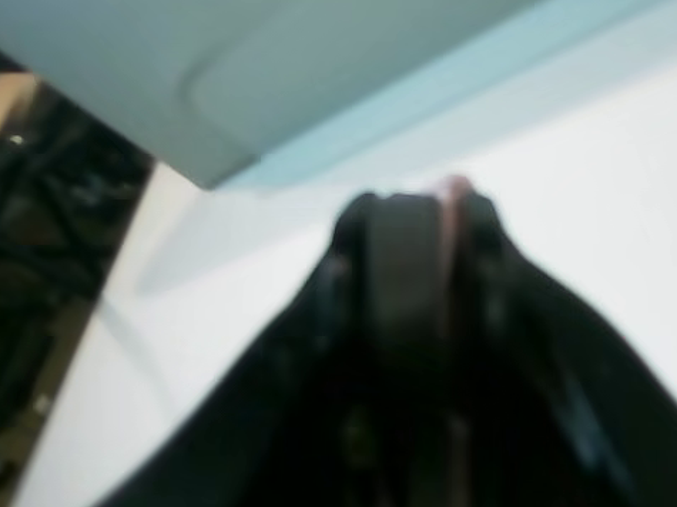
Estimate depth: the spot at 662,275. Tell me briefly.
Roughly 361 mm.
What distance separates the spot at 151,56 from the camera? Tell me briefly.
Around 696 mm.
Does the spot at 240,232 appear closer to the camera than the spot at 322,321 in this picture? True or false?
False
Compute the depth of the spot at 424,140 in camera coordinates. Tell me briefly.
Depth: 584 mm.
